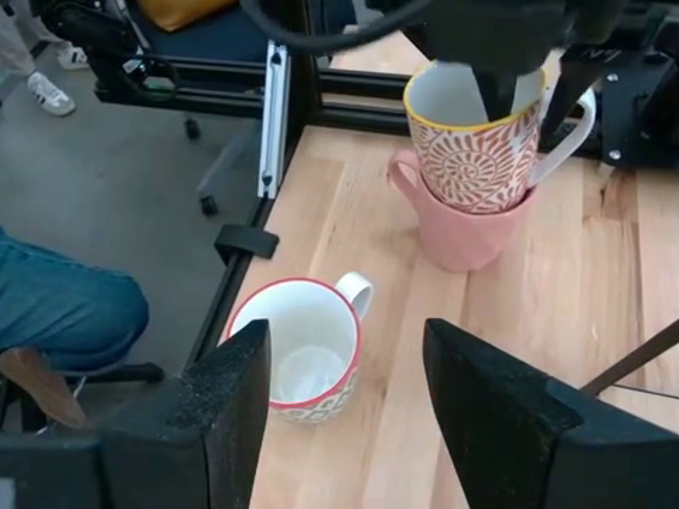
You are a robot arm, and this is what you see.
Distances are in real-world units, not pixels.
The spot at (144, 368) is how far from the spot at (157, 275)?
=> 30.4cm
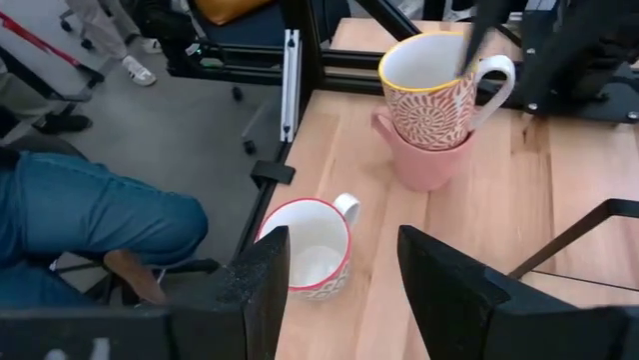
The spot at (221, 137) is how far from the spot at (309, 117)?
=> 118.4cm
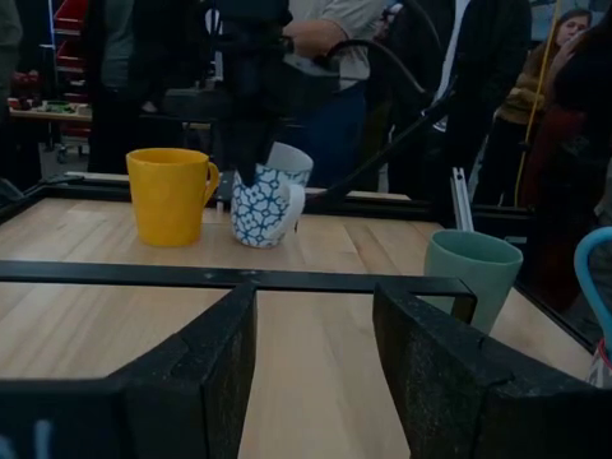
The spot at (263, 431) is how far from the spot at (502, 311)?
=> 34.5cm
